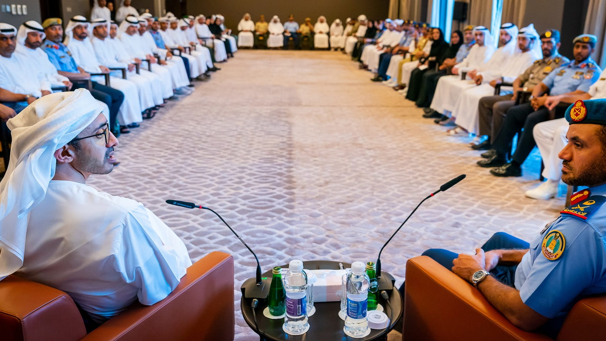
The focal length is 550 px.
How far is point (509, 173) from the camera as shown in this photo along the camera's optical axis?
4581mm

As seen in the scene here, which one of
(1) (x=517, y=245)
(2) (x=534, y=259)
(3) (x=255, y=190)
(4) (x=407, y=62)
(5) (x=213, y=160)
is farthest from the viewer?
(4) (x=407, y=62)

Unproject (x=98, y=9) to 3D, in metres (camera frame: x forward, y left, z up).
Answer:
(11.68, 4.32, 3.40)

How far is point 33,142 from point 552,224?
54.8 inches

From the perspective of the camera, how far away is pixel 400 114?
748cm

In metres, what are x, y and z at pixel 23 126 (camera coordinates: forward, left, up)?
(1.43, 0.72, 0.11)

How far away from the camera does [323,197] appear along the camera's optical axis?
4.01 metres

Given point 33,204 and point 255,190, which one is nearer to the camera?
point 33,204

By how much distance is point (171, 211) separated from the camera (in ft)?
12.2

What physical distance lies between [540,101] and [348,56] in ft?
42.5

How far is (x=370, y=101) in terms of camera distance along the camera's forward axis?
8.59m

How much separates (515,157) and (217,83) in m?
6.87

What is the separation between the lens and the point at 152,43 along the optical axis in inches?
348

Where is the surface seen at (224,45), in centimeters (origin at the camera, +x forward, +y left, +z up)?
(1472, 210, 335)

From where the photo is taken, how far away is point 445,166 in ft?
16.0

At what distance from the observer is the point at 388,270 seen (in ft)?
9.29

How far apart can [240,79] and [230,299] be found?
369 inches

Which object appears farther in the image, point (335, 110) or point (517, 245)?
point (335, 110)

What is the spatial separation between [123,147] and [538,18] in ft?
18.4

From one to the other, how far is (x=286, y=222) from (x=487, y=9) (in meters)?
7.64

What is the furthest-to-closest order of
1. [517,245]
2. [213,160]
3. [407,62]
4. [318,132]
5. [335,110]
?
[407,62], [335,110], [318,132], [213,160], [517,245]

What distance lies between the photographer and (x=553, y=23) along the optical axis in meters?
7.11

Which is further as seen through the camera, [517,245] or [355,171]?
[355,171]
